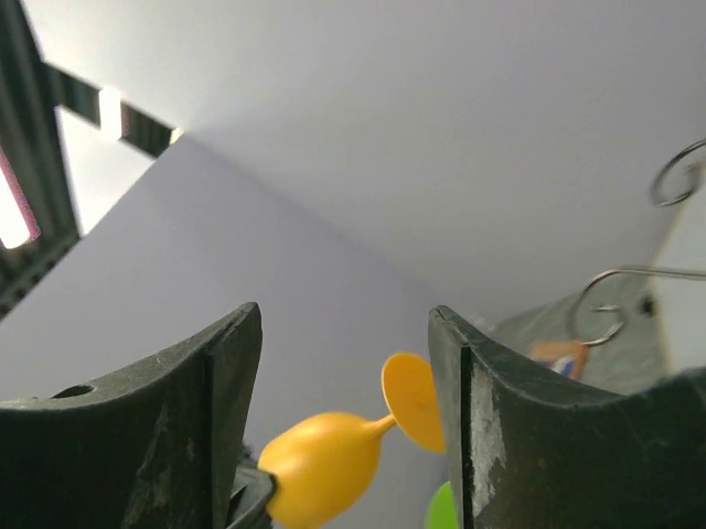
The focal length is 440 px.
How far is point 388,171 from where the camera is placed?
2.675 ft

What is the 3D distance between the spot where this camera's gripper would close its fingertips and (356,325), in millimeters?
832

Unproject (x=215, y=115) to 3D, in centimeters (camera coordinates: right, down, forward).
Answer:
(-30.0, -30.1, 88.8)

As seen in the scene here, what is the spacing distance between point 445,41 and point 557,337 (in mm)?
581

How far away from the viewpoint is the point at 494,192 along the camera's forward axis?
0.752 meters

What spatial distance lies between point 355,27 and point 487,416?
0.646m

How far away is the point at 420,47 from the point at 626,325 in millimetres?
546

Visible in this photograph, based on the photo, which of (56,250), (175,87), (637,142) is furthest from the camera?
(56,250)

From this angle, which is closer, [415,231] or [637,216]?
[637,216]

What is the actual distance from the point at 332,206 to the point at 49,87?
7.151 feet

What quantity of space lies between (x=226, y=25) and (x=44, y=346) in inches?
24.53

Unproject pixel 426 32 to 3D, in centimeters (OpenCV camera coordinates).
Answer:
(8.8, -31.0, 58.2)

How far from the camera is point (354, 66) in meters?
0.668

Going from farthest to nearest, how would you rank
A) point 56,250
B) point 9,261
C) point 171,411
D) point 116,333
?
point 56,250
point 9,261
point 116,333
point 171,411

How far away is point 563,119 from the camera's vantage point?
0.601 metres

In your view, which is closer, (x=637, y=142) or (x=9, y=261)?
(x=637, y=142)

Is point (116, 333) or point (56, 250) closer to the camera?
point (116, 333)

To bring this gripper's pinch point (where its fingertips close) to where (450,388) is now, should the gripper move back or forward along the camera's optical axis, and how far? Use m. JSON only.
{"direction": "back", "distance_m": 0.034}

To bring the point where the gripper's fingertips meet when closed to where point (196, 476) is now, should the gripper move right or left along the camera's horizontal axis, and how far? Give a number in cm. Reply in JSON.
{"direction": "left", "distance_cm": 3.3}

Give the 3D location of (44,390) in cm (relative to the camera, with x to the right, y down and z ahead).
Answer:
(-52.6, 21.5, 71.2)

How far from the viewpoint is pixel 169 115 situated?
3.102 feet

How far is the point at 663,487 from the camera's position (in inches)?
1.59

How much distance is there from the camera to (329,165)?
2.856 ft

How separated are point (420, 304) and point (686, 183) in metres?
0.594

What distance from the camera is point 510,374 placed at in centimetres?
8.5

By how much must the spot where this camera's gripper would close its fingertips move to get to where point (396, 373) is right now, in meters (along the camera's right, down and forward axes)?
(0.028, 0.062, 0.155)

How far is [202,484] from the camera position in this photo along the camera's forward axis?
0.096 meters
